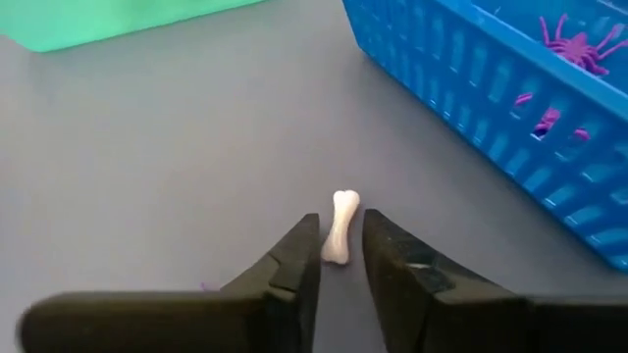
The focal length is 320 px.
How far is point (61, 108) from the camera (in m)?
0.14
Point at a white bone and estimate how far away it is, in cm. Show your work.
Position in the image: (335, 253)
Opposite edges: (333, 262), (347, 190)
Span in pixels = √((347 - 333)² + (262 - 190)²) = 73 px
Physical span ≈ 2.2 cm
Depth = focal length · physical span / span in pixels = 320 · 2.2 / 73 = 9.6 cm
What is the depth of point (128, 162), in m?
0.12
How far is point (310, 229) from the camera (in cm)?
8.8
